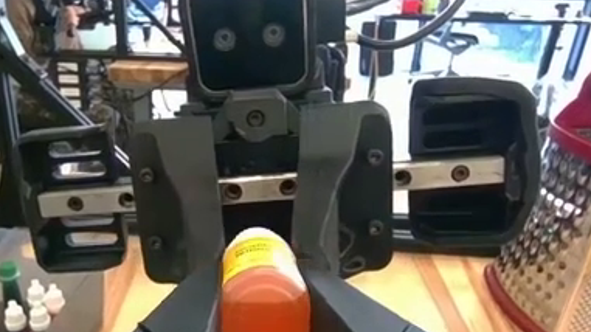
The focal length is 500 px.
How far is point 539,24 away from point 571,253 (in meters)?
3.88

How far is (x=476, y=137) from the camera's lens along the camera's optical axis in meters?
0.19

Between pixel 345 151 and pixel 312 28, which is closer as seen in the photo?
pixel 345 151

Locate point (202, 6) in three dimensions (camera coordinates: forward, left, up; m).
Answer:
(0.182, 0.034, 0.057)

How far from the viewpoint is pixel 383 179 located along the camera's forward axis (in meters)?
0.17

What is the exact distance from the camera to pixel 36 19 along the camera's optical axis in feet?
5.49

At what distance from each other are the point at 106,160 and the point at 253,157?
0.06 m

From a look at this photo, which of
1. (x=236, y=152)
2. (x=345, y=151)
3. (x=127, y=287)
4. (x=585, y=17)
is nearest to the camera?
(x=345, y=151)

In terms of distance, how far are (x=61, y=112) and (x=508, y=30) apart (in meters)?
4.06

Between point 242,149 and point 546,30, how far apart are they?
4.39 m

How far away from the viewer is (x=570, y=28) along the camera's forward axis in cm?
410.9

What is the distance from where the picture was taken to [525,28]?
4.06 metres

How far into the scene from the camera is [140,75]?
159.9 centimetres

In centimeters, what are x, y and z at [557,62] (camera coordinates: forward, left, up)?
(421.2, -195.8, 77.1)

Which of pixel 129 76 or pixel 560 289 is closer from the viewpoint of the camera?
pixel 560 289

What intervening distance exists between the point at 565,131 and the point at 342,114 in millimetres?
417

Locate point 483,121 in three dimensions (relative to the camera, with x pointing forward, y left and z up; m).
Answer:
(0.192, -0.065, 0.015)

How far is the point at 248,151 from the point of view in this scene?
189 millimetres

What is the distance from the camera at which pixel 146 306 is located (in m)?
0.50

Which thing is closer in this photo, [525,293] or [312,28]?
[312,28]

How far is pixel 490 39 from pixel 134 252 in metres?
4.02

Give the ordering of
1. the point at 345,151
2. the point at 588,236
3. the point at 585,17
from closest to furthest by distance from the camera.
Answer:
the point at 345,151
the point at 588,236
the point at 585,17

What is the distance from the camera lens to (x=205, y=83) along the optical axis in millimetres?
193
